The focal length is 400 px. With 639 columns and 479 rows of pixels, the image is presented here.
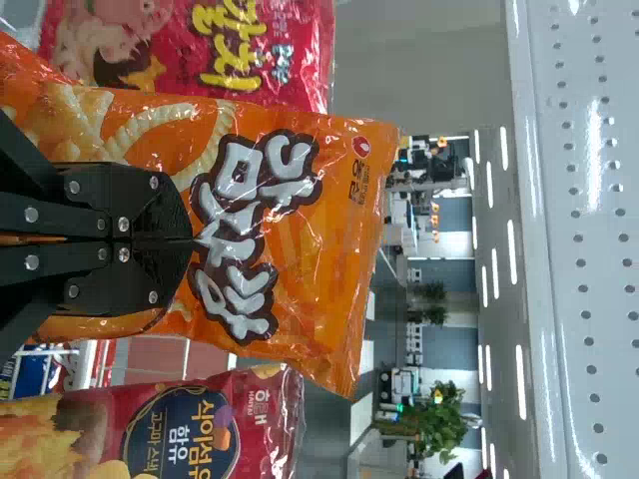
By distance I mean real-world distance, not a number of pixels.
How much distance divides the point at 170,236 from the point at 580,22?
1.053 feet

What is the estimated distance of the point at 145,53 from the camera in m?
0.275

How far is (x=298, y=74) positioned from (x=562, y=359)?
0.854ft

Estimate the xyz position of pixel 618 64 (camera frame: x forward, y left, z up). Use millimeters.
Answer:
(271, -204, 120)

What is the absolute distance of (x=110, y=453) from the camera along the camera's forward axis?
0.722ft

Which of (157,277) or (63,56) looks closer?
(157,277)

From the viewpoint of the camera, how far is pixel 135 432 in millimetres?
228

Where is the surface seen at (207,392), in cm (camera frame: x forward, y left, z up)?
(25.6, 7.6, -10.2)

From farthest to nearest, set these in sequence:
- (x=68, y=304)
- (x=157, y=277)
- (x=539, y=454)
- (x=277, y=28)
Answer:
1. (x=277, y=28)
2. (x=539, y=454)
3. (x=157, y=277)
4. (x=68, y=304)

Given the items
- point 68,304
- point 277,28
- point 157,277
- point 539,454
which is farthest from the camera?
point 277,28

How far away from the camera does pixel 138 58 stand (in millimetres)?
274

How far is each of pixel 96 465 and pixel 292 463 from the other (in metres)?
0.126

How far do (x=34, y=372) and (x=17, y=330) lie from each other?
262mm

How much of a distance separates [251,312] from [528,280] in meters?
0.186

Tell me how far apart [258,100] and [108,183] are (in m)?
0.178

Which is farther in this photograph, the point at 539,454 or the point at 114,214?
the point at 539,454

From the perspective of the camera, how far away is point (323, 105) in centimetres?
29.6

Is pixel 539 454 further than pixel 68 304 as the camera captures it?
Yes

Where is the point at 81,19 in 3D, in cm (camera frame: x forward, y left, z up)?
(27.4, 17.0, 15.4)

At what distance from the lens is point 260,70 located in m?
0.283

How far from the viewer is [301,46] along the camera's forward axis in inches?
11.76

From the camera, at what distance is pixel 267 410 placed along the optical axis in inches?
10.59

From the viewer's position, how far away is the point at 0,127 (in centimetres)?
9.4
